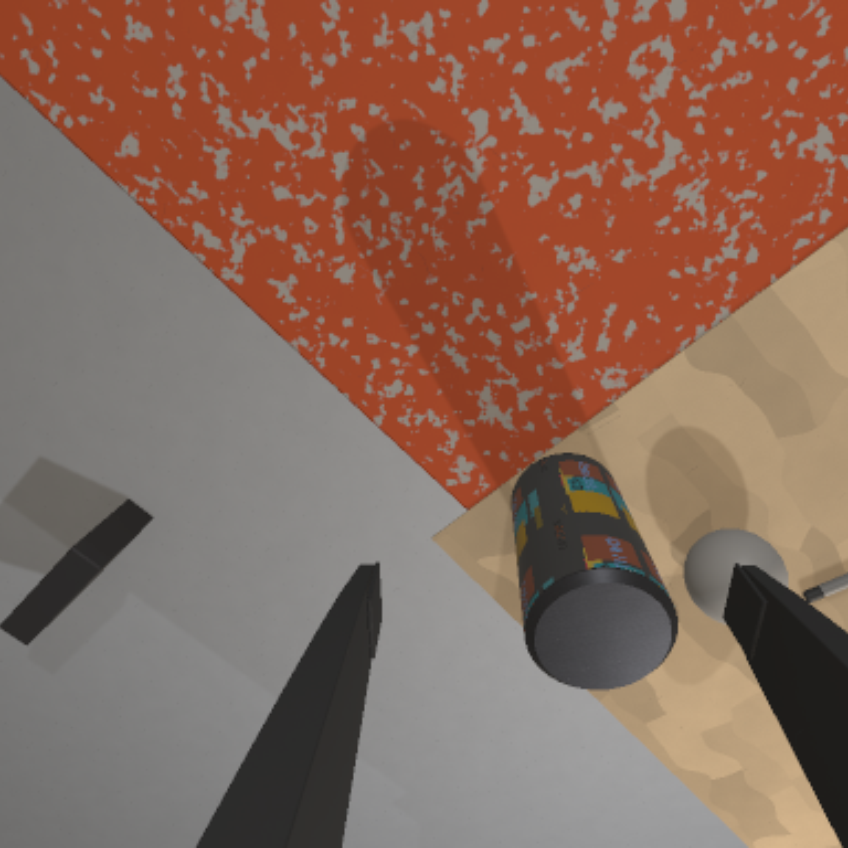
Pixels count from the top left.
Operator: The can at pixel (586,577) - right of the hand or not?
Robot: yes
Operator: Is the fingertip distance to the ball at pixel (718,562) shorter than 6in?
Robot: no
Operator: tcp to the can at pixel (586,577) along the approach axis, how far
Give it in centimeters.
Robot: 6.9cm
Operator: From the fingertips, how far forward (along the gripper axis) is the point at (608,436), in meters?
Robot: 0.188m
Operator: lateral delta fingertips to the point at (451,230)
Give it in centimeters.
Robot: left by 3.0cm
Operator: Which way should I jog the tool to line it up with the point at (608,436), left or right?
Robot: right
